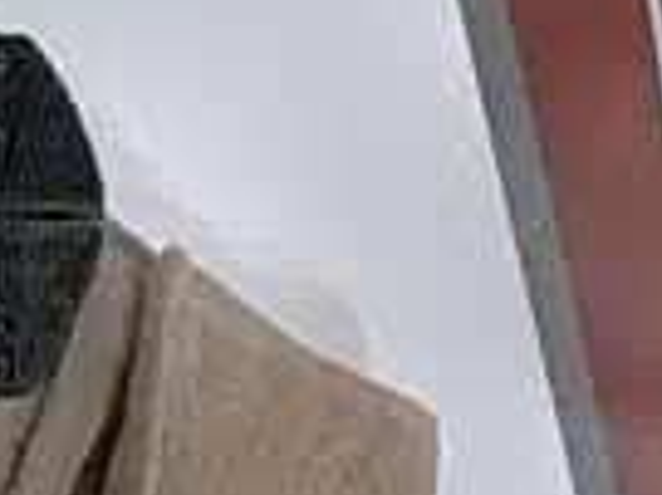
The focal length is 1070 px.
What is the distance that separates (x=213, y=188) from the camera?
35.8 centimetres

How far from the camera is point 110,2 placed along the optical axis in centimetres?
32.2

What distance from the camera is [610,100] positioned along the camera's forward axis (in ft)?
9.001

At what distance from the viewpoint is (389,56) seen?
0.427 meters

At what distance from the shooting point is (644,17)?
9.634 ft

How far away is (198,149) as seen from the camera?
352mm

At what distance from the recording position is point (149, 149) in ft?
1.100

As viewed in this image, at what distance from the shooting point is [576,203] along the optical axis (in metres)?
2.559

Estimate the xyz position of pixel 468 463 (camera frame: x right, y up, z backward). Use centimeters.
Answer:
(6.5, -10.0, -49.1)

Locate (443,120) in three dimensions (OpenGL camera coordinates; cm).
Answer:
(5.0, 5.6, -45.8)

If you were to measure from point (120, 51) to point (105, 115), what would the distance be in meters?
0.020

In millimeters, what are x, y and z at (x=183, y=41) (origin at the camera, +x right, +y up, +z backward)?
(-46, 66, -344)

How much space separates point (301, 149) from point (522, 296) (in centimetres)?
17.9

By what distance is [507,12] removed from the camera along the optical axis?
2.234 meters
